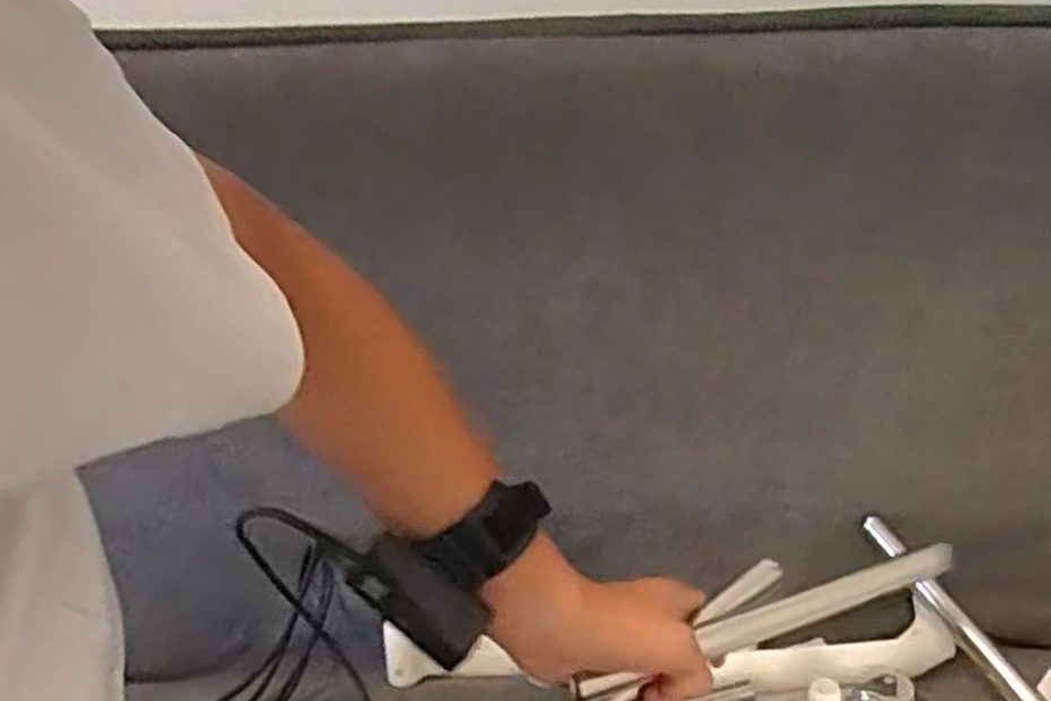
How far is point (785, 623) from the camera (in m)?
0.536
